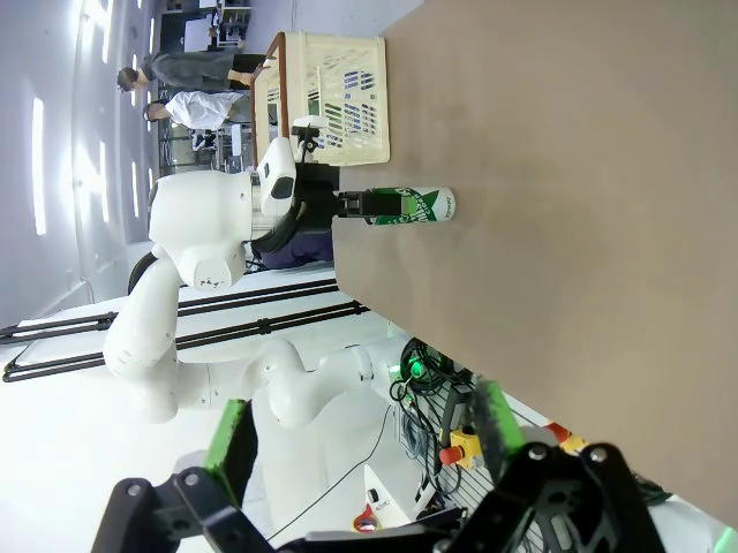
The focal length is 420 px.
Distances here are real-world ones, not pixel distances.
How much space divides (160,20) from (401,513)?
8.504m

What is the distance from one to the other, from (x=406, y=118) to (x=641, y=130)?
0.456 metres

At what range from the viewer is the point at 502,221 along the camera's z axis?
51.8 cm

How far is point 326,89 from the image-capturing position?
0.690 m

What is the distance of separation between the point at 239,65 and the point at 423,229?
277.0 centimetres

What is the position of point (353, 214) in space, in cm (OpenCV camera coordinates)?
(-1.8, -9.1, 53.6)

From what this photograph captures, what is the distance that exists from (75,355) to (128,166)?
494.5cm

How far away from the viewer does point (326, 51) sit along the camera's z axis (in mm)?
672

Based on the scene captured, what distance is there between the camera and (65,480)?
4.152 feet

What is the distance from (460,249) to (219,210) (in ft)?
1.152

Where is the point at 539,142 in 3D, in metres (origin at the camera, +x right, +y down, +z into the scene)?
(0.198, -0.165, 0.433)

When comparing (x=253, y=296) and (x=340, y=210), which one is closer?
(x=340, y=210)

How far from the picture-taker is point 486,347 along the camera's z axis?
585 millimetres

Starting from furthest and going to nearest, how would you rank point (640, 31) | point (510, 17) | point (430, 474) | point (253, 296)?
point (253, 296)
point (430, 474)
point (510, 17)
point (640, 31)

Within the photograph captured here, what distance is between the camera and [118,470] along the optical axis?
1372 mm

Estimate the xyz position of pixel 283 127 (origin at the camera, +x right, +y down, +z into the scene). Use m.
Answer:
(-0.148, -0.277, 0.684)

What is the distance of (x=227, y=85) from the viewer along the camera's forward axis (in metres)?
2.818

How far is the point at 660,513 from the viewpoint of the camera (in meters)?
0.395

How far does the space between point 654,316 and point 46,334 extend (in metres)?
1.853

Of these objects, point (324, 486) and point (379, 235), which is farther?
point (324, 486)

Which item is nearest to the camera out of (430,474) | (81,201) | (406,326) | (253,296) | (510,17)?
(510,17)

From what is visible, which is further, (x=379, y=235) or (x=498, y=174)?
(x=379, y=235)

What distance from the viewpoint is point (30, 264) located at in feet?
7.993
